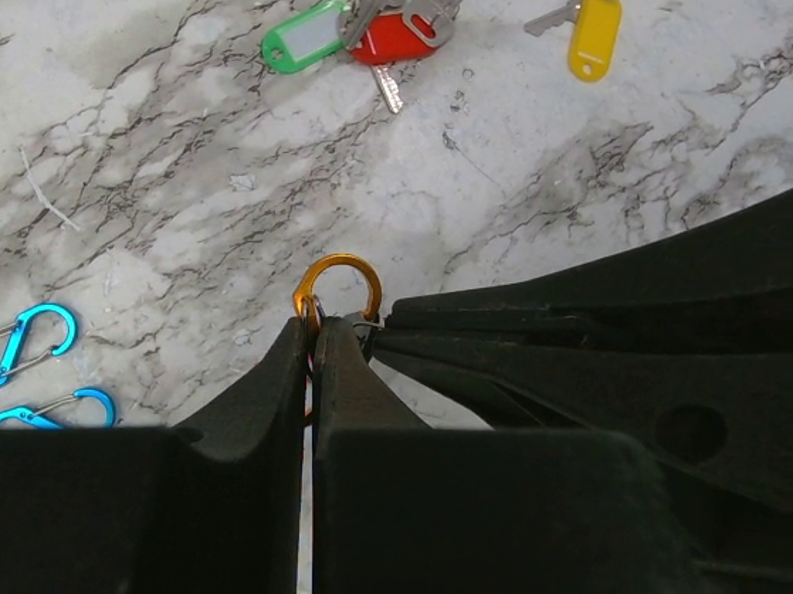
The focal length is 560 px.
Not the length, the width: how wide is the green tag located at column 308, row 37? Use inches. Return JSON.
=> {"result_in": 0.9}
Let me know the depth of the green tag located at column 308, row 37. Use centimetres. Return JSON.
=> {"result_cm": 25.5}
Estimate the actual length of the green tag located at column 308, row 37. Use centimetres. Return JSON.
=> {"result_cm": 3.7}
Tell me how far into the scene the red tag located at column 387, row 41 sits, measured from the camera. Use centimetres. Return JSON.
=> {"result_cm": 25.8}
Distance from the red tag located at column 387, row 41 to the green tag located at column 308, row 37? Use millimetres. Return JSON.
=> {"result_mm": 37}
